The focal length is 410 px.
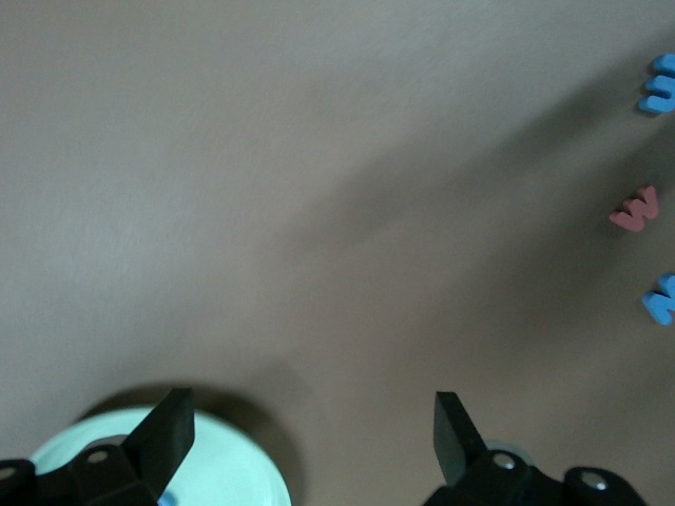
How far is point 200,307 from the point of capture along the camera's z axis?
0.953 feet

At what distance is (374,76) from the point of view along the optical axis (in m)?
0.27

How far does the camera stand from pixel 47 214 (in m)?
0.26

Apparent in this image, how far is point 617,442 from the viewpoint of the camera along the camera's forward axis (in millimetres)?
366

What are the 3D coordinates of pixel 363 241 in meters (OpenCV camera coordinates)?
(0.016, -0.011, 0.294)

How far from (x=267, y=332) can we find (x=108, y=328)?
0.11m

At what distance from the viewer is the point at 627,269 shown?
325 millimetres

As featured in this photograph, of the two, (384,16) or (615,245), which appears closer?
(384,16)

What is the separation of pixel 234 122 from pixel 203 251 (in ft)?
0.29

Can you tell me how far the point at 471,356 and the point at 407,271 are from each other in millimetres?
92

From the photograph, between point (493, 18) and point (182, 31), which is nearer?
point (182, 31)

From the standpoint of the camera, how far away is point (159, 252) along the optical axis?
0.28 metres

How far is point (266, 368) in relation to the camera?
12.10 inches

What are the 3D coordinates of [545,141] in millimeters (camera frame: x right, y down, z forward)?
(147, -83, 292)

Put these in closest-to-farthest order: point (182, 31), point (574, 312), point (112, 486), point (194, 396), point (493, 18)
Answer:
1. point (112, 486)
2. point (182, 31)
3. point (493, 18)
4. point (194, 396)
5. point (574, 312)

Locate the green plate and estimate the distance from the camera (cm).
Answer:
(227, 472), 31.8 cm

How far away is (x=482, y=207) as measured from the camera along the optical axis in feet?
0.98

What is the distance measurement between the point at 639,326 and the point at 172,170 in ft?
1.27
